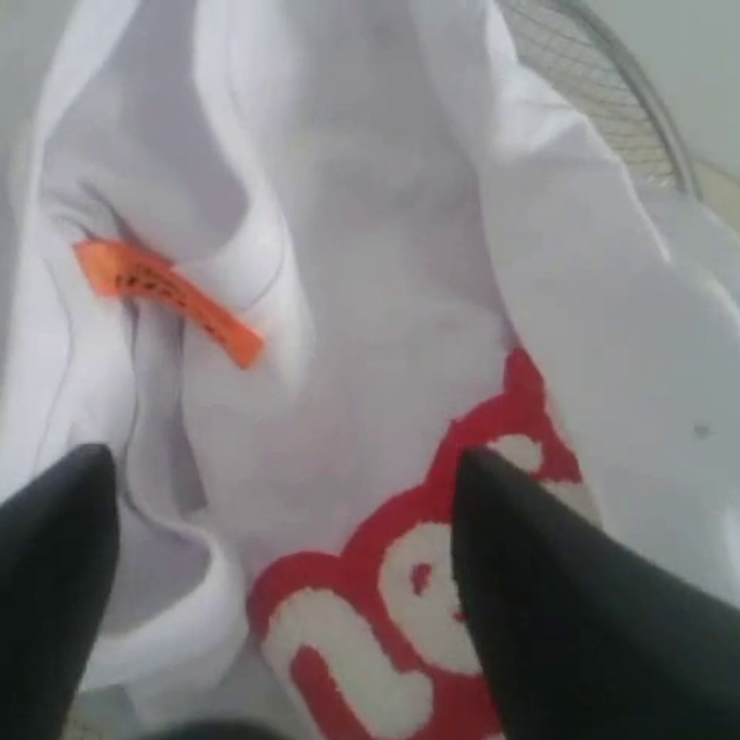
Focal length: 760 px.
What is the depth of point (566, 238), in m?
0.229
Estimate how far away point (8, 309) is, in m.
0.165
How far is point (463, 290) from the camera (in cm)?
24.7
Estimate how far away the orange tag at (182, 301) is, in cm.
18.8
